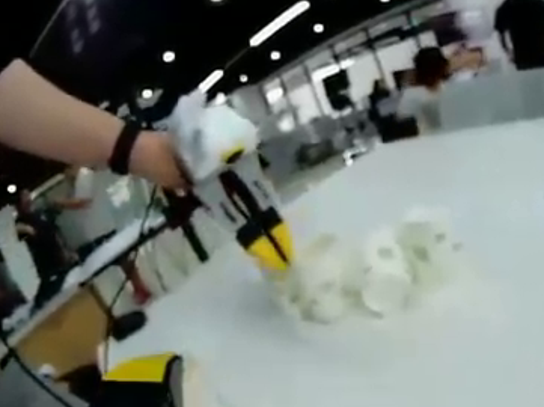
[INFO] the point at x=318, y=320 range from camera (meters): 0.353
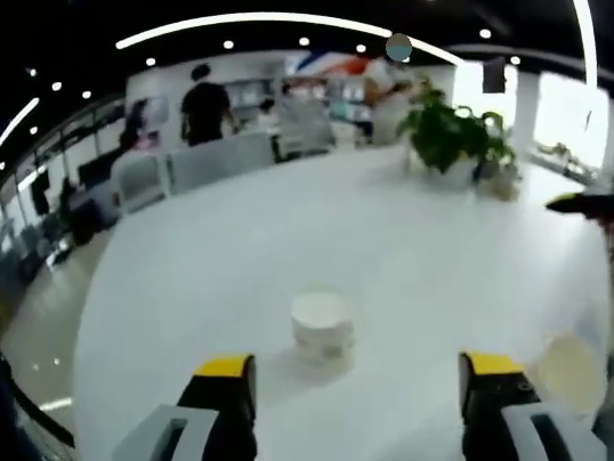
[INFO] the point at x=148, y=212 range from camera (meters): 0.776
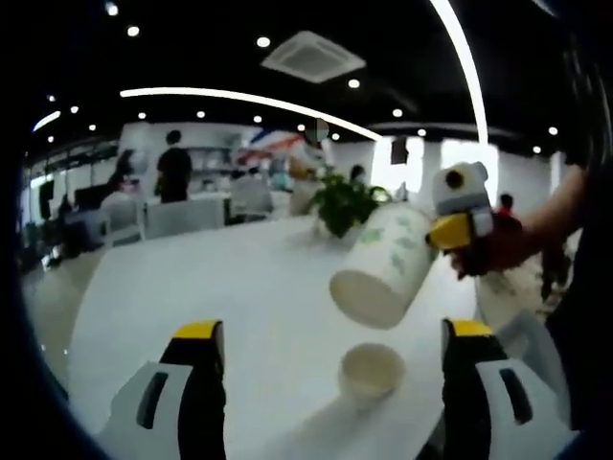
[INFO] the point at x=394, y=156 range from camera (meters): 2.230
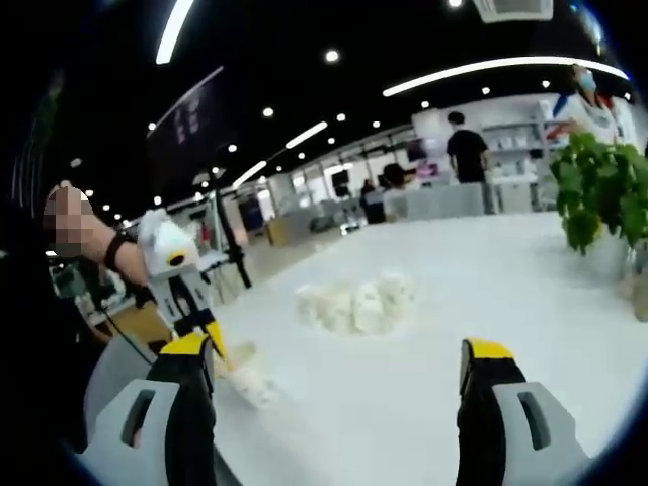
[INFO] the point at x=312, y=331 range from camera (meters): 0.421
